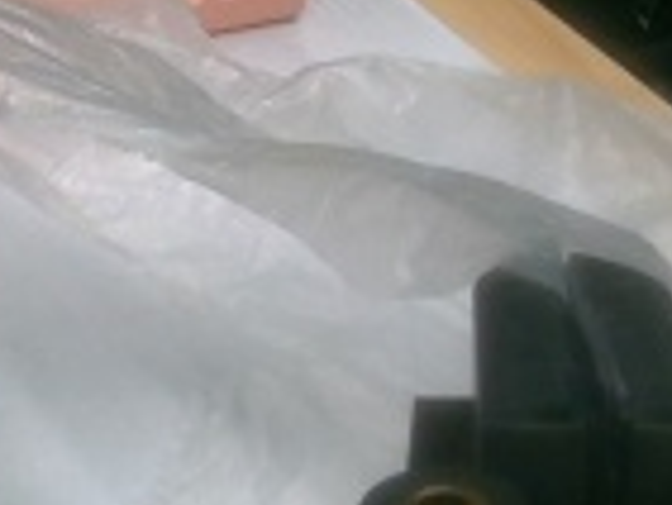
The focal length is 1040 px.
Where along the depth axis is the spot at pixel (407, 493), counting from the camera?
I'd say 7.3 centimeters.

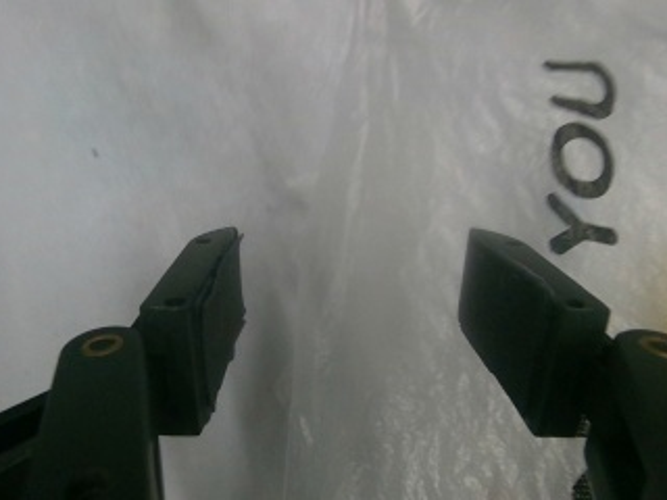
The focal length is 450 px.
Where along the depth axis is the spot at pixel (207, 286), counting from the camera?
I'd say 7.8 centimeters.

